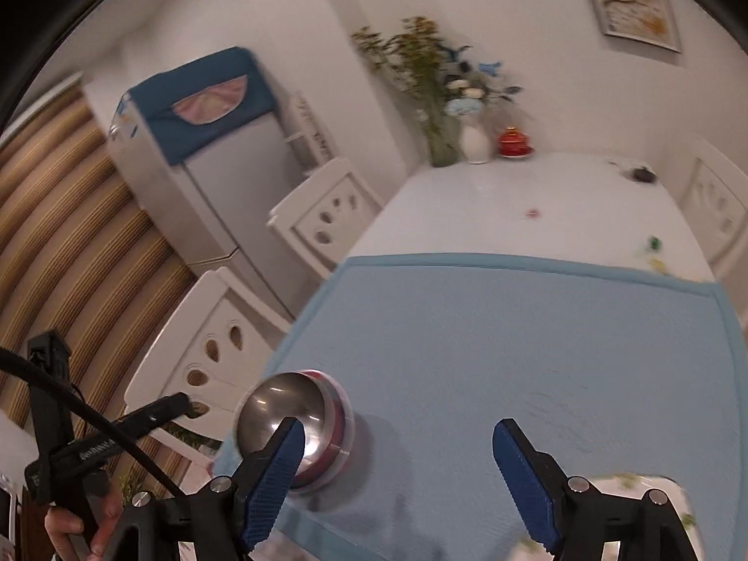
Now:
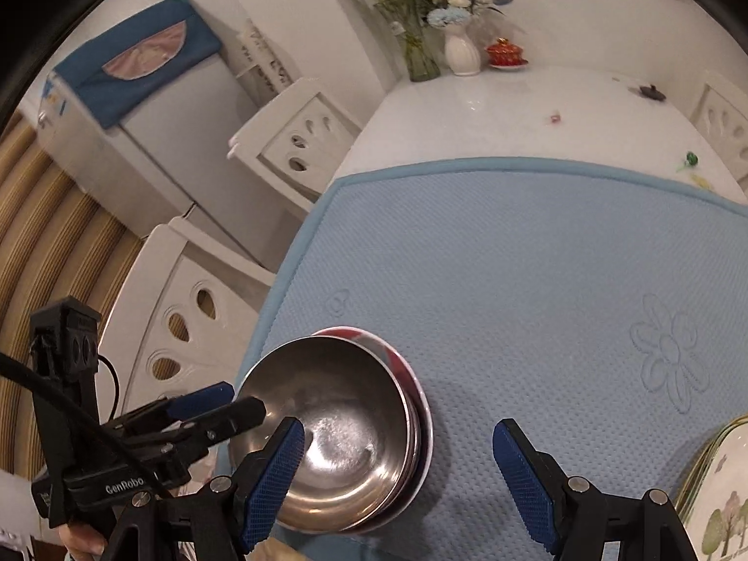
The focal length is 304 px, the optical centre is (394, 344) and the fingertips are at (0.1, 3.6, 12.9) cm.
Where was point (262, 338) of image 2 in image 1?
[272, 370]
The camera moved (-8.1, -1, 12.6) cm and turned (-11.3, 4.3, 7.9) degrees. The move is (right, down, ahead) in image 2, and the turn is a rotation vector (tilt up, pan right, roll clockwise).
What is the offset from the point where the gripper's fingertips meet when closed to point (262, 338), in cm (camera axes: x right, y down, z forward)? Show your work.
Match in image 1: (272, 370)
Lens distortion: too large to triangulate
Estimated depth ~ 34.0 cm
Right of the camera ~ -15.9 cm
Down from the camera ~ -0.7 cm
Offset = (right, down, depth) - fingertips = (-15.9, -0.7, 34.0) - (0.1, 3.6, 12.9) = (-16.0, -4.3, 21.1) cm
If I closed now, would that point be between the fingertips? no
